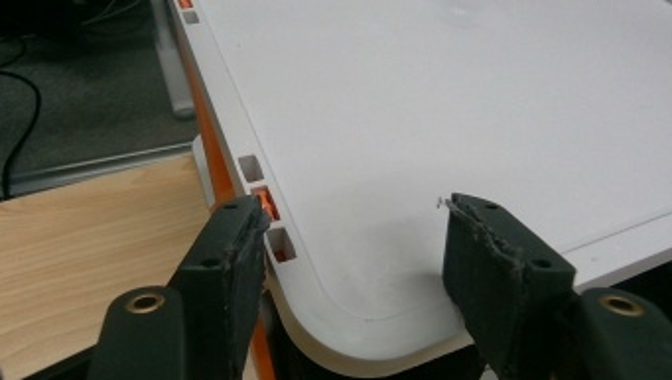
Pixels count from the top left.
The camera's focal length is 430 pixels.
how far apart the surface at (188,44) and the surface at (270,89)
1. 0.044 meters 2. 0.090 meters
1.
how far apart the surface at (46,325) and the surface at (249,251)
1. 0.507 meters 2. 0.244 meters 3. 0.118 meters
2.
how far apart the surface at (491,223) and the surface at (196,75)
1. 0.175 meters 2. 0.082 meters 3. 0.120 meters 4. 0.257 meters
3.
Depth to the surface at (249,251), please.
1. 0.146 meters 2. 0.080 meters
2.
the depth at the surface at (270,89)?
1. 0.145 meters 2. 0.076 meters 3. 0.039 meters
1.
